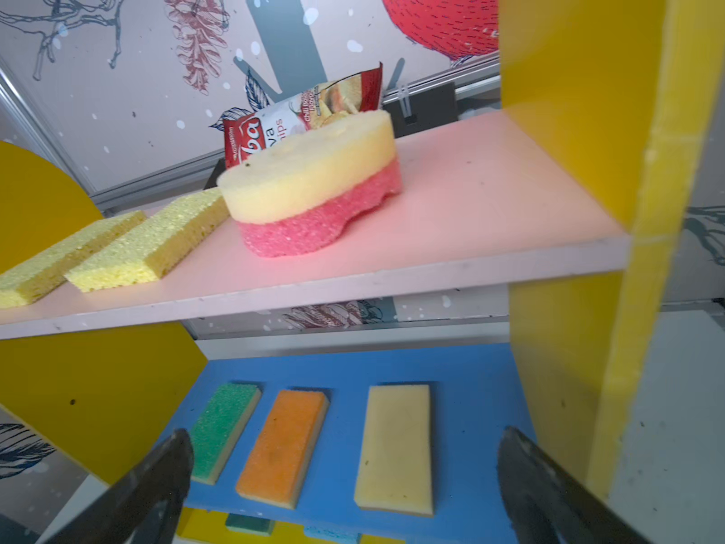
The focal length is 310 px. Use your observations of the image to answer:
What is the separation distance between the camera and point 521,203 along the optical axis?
13.2 cm

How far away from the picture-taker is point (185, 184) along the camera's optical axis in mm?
584

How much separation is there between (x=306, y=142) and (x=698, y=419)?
568 millimetres

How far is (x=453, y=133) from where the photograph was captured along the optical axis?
24.4 cm

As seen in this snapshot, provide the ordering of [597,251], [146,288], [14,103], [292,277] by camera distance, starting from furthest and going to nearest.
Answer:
[14,103], [146,288], [292,277], [597,251]

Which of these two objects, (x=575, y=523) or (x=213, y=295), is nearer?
(x=575, y=523)

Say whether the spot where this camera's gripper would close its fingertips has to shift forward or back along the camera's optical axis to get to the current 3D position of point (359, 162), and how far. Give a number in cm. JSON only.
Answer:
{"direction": "forward", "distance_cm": 4.4}

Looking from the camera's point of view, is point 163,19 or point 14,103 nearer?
point 163,19

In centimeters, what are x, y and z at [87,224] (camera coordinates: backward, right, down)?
(-37.3, -35.6, -5.7)

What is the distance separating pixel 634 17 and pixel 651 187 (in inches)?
1.66

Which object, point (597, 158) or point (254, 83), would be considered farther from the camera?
point (254, 83)

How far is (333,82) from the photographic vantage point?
404mm

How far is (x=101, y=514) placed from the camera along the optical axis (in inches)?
2.37

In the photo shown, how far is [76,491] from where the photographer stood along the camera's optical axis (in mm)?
620

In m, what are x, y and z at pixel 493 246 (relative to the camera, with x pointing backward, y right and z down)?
(-0.114, 0.047, -0.009)

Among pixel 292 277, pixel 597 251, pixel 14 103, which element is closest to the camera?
pixel 597 251

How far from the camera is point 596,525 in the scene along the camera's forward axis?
6.4 cm

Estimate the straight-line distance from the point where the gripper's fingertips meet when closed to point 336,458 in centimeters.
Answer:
28.5

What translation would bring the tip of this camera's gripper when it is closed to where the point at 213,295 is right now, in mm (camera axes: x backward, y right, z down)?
(-50, -66, -38)

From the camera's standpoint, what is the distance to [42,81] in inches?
22.08

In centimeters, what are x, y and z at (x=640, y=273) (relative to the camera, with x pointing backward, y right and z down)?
(-10.6, 9.1, 0.0)

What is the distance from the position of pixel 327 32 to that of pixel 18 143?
0.67 meters

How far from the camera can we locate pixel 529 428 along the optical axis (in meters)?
0.31

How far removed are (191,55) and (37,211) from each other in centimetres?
34.3

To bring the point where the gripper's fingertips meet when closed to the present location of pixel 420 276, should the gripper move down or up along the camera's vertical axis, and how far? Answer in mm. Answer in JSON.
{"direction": "up", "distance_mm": 47}

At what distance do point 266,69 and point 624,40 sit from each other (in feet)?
1.76

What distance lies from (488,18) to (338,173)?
429 millimetres
